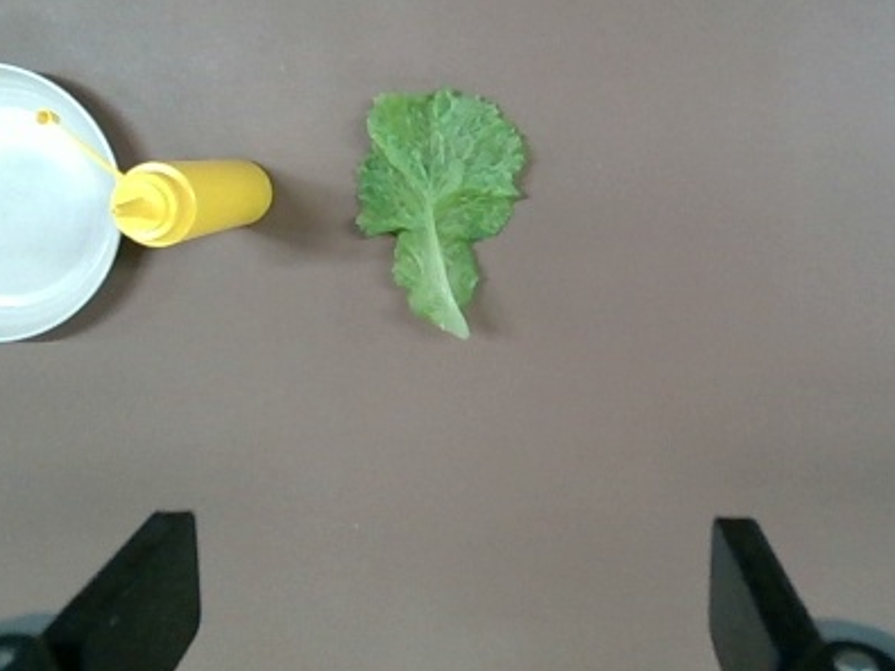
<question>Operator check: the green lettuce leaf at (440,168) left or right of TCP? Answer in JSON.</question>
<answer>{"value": "left"}</answer>
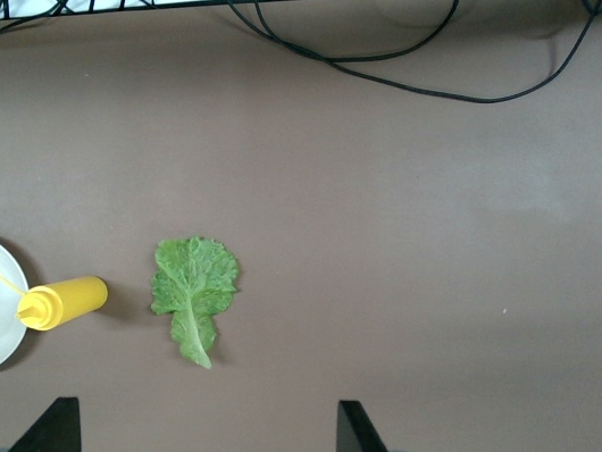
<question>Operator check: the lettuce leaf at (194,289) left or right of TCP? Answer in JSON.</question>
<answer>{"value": "left"}</answer>
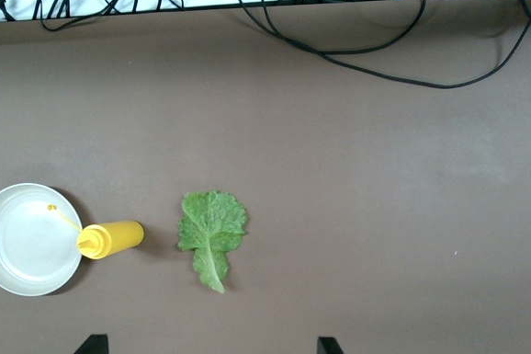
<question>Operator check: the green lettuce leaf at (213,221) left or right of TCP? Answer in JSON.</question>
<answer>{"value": "left"}</answer>
